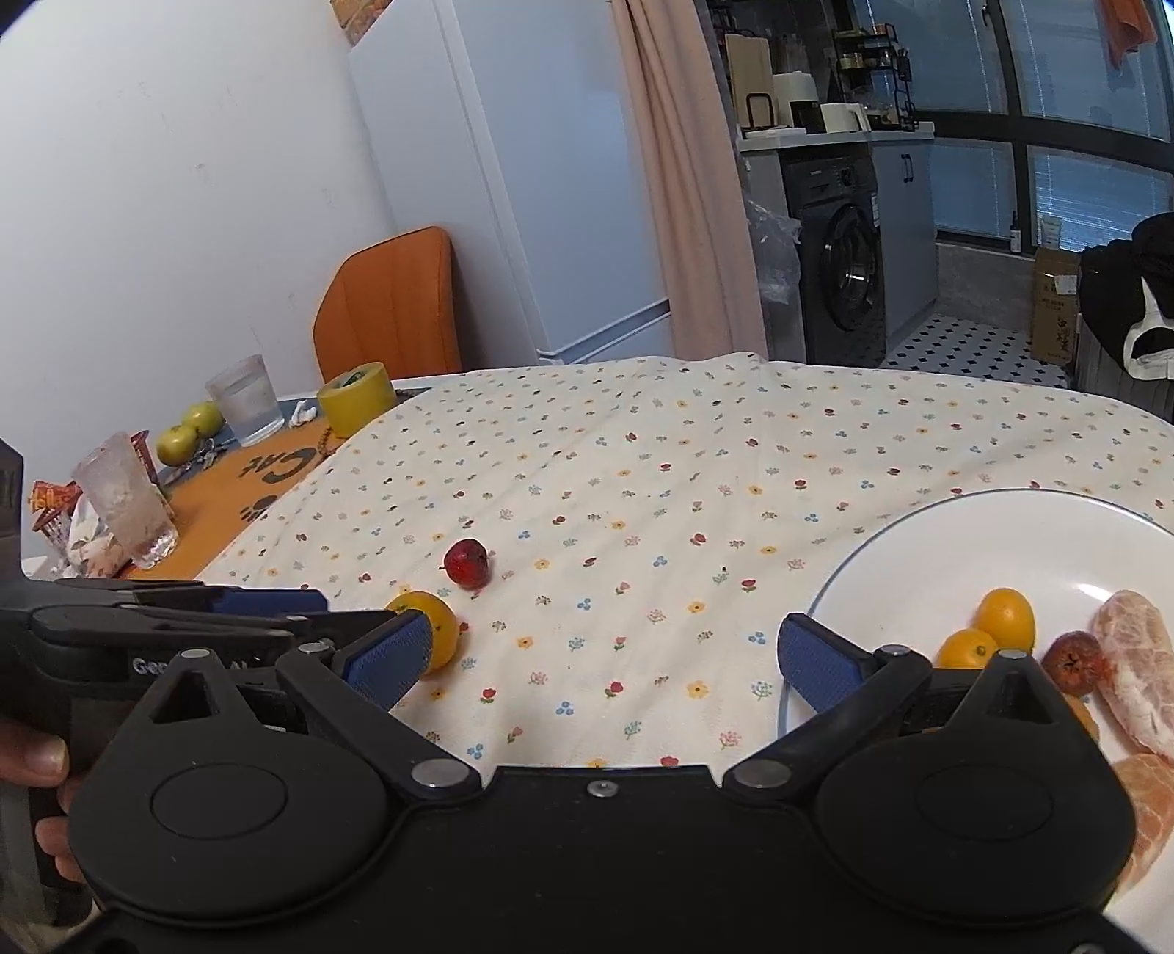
- Would rotating the camera to the left push the white plate at pixel x=915, y=581 further from the centre of view?
- yes
- Ignoring the half of the frame that the part of the white plate at pixel x=915, y=581 is missing from, which half remains to look at, left or right?
- right
